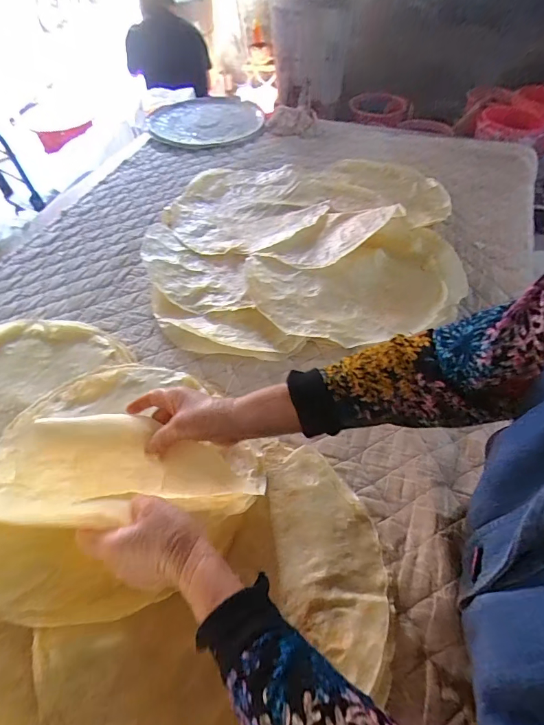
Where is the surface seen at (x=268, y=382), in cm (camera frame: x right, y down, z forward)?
(-0.5, 3.2, 62.5)

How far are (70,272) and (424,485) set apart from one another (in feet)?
2.454

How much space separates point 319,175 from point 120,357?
2.304 feet

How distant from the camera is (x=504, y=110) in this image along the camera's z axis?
2.095 meters

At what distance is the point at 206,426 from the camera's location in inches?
16.40

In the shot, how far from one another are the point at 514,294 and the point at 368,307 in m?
0.272

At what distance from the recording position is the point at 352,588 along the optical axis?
44.1cm

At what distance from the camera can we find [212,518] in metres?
0.422

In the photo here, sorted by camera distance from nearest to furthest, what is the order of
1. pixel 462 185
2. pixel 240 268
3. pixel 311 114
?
pixel 240 268 < pixel 462 185 < pixel 311 114

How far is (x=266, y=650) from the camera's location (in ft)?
0.901

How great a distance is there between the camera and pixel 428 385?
38.3cm

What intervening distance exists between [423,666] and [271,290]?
55.3cm

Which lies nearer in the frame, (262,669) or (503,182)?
(262,669)

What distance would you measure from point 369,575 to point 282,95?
2.735 metres

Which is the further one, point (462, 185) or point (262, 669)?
point (462, 185)

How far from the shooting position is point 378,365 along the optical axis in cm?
40.6

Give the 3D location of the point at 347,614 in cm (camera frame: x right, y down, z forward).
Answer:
(8.1, 26.9, 41.8)

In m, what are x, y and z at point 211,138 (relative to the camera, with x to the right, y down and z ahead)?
(-0.180, -0.663, 1.160)

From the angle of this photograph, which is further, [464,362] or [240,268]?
[240,268]

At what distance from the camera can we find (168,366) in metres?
0.652

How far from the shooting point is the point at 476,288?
0.730 m

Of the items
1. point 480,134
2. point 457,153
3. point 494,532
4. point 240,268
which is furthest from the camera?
point 480,134

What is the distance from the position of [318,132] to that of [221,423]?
3.509 feet
